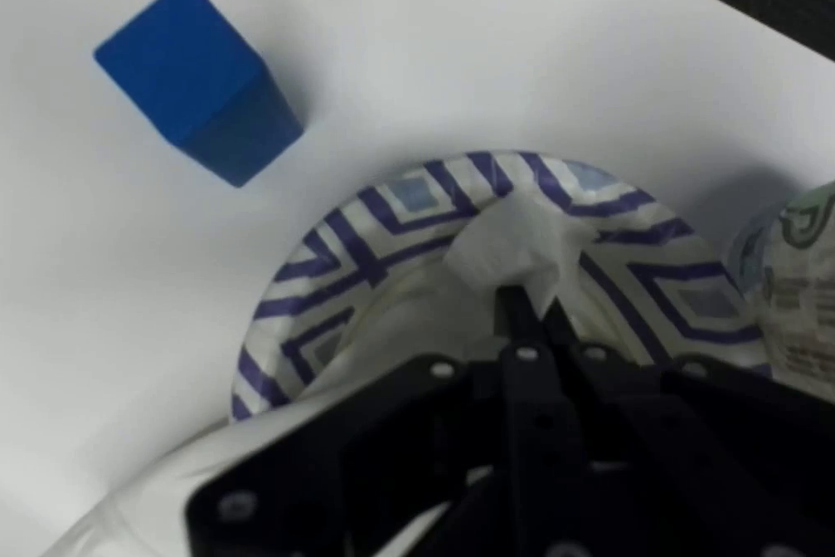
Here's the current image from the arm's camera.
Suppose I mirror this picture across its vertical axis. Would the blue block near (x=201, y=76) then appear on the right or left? right
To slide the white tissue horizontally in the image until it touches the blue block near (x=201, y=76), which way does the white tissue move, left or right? left
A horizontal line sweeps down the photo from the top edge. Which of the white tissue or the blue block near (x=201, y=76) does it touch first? the blue block
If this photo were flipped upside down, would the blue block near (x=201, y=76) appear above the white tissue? no
